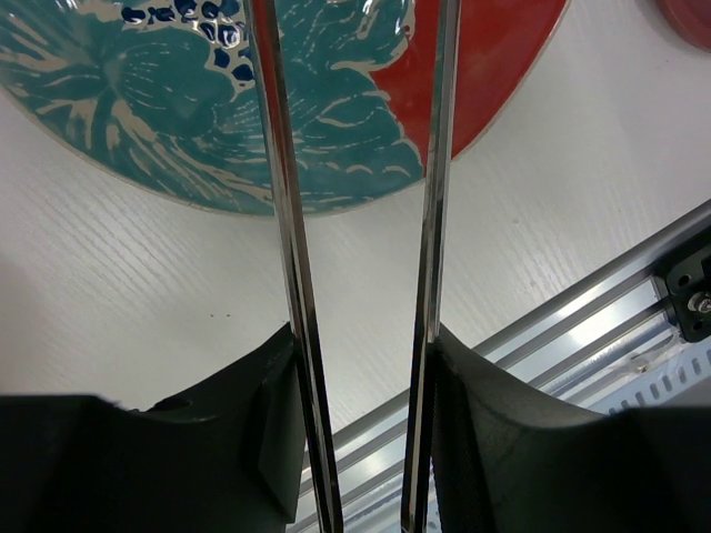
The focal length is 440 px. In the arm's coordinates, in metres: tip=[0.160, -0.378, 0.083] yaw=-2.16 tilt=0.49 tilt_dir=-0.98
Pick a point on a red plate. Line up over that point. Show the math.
Red plate: at (504, 32)
Where the gripper would land: (337, 248)
Error right in the image ≈ 0.064 m
Error up in the image ≈ 0.092 m
Image right, in the arm's axes = (cos(yaw), sin(yaw)) = (cos(-2.16), sin(-2.16)) = (-0.556, -0.831)
Image up, in the arm's axes = (-sin(yaw), cos(yaw)) = (0.831, -0.556)
Move = error right * image right + error up * image up = 0.064 * (-0.556, -0.831) + 0.092 * (0.831, -0.556) = (0.041, -0.104) m
New position = tip + move = (0.160, -0.378) + (0.041, -0.104) = (0.201, -0.482) m
Distance to move = sqrt(0.041^2 + (-0.104)^2) = 0.112 m
Lined up before moving (within 0.02 m)? 0.112 >= 0.02, so no
